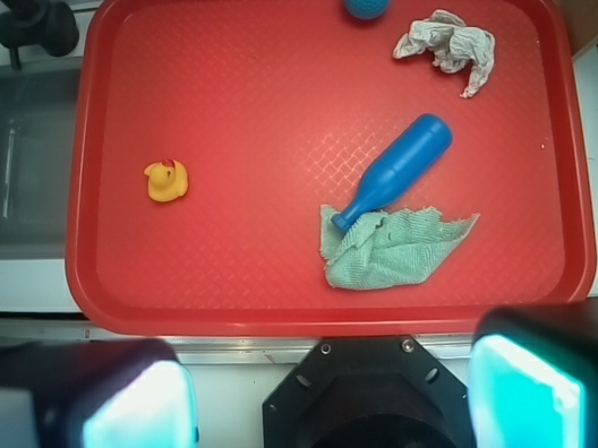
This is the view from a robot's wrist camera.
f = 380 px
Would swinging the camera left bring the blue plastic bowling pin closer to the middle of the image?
no
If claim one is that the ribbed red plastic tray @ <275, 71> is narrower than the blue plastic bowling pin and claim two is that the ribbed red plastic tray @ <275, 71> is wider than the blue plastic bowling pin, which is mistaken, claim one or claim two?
claim one
